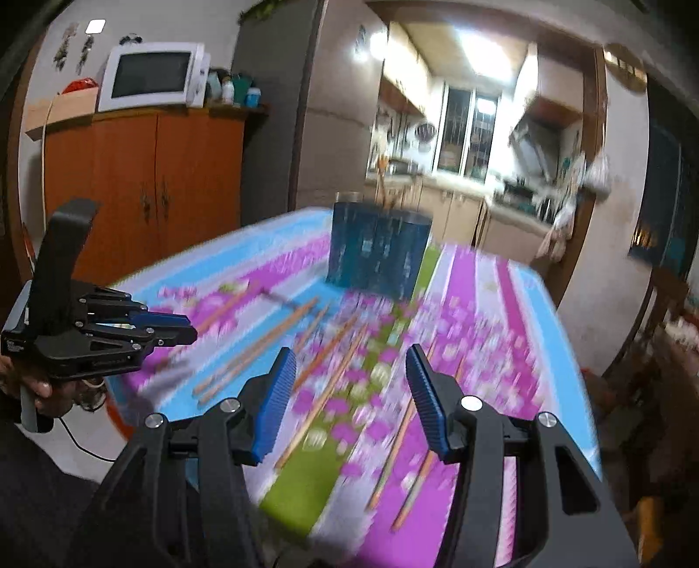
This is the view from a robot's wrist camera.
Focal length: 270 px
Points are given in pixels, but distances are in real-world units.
Operator: What is the Euclidean distance between the point at [177, 396] and the point at [411, 258]?
Robot: 35.4 cm
Operator: The point at [423, 123] from the point at [530, 229], distance?
Robot: 247.2 cm
Operator: The point at [177, 396] vs the point at [530, 229], which is nearer the lens?
Robot: the point at [177, 396]
Operator: Is the point at [411, 258] more remote from the camera than the point at [536, 296]? Return a boolean.
Robot: false
